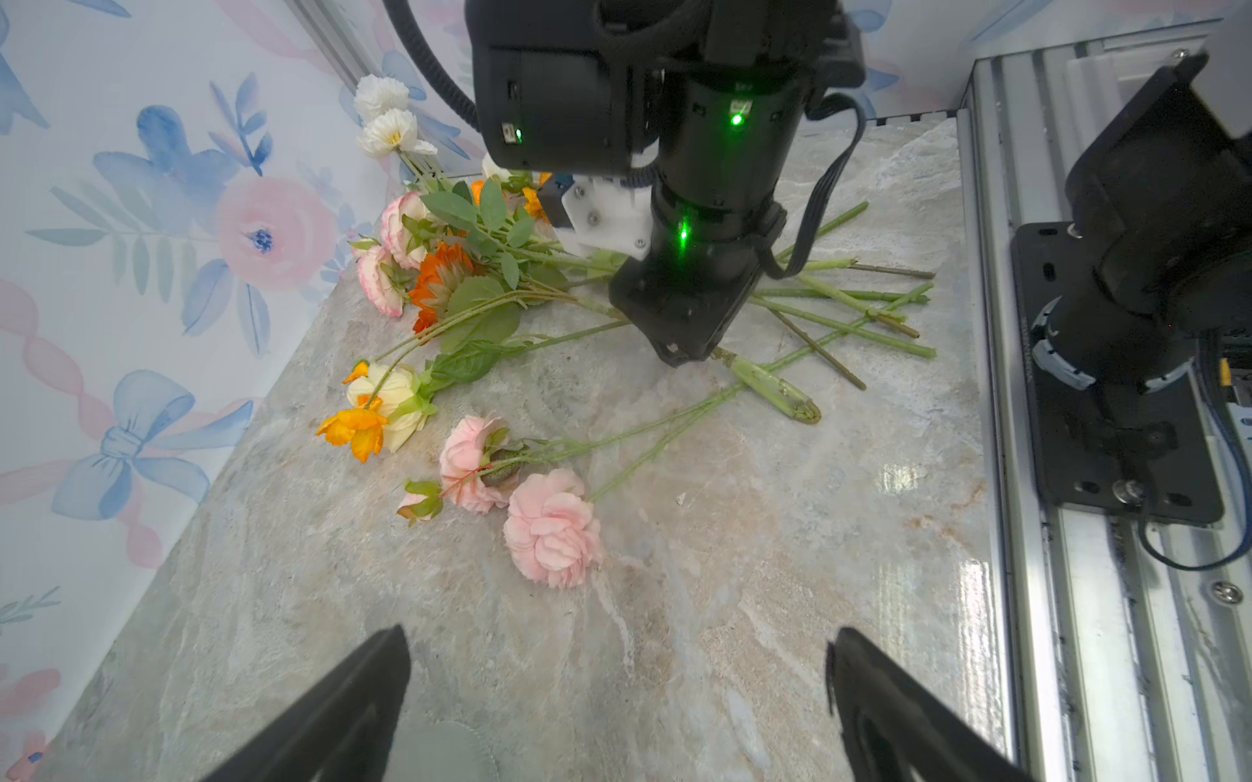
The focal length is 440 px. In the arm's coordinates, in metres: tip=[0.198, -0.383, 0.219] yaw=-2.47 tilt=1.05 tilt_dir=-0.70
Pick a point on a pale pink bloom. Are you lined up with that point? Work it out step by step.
Pale pink bloom: pixel (467, 490)
Spot straight below the gripper: (726, 675)
Gap right in the picture ≈ -0.171 m
Gap up in the picture ≈ 0.114 m
Picture right, in the arm's axes = (cos(yaw), sin(yaw)) = (cos(-2.47), sin(-2.47)) = (-0.783, -0.622)
Picture up, in the arm's axes = (-sin(yaw), cos(yaw)) = (0.622, -0.783)
Move = gap right × picture right + gap up × picture up = -0.171 × (-0.783, -0.622) + 0.114 × (0.622, -0.783) = (0.205, 0.017) m
New position = tip + move = (0.198, -0.383) + (0.205, 0.017) = (0.403, -0.366) m
Length of the move = √(0.205² + 0.017²) = 0.206 m
Lined up (within 0.02 m)? 0.206 ≥ 0.02, so no
